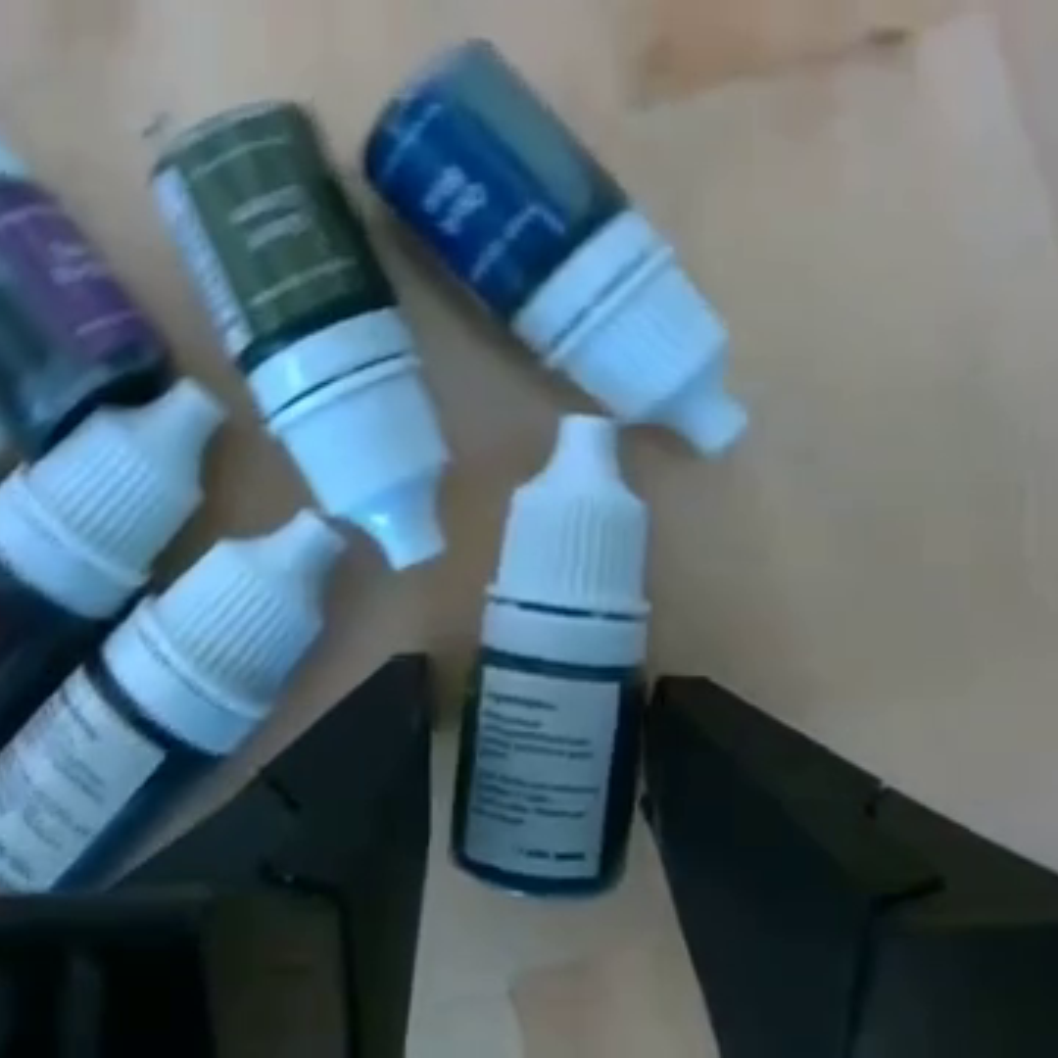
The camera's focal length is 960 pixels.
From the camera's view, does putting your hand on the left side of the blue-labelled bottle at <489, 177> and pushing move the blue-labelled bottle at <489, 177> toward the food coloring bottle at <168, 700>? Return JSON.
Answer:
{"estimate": "no"}
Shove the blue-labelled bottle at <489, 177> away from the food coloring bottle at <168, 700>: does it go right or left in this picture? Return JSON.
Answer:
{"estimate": "right"}
